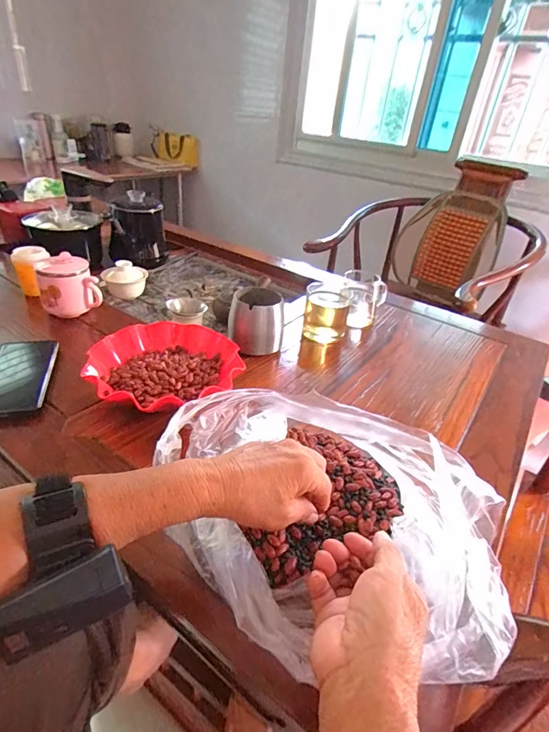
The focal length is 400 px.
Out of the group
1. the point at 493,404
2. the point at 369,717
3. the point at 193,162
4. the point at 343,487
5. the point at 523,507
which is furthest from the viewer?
the point at 193,162

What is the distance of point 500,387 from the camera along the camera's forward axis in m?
0.633

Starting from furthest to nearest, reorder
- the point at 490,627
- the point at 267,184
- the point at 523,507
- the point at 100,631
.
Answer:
the point at 267,184 → the point at 523,507 → the point at 100,631 → the point at 490,627

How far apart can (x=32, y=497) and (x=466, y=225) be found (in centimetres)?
157.9

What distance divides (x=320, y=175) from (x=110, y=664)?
211.6 cm

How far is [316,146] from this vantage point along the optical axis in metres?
1.963

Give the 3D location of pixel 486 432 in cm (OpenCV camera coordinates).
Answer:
(28.0, 8.8, 53.6)

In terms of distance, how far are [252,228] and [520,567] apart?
6.469ft

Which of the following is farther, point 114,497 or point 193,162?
point 193,162

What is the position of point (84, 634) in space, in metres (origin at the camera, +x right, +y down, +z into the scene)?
(-0.132, 0.186, 0.280)

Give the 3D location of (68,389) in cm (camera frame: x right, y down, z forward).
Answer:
(-26.4, 3.0, 51.8)

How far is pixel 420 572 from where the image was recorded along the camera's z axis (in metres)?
0.345

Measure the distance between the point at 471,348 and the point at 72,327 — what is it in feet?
2.294

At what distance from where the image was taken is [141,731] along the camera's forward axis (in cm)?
77.4

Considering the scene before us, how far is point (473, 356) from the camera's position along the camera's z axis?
701 mm

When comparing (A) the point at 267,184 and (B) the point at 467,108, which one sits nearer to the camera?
(B) the point at 467,108

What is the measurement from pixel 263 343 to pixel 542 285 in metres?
1.490

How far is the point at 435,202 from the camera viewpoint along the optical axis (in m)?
1.524

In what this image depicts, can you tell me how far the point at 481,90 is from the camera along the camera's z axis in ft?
5.177

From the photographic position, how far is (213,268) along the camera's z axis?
104.5 cm

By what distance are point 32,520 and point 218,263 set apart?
882 mm

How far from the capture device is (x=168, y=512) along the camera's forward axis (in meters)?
0.277

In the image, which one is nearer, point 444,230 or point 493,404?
point 493,404
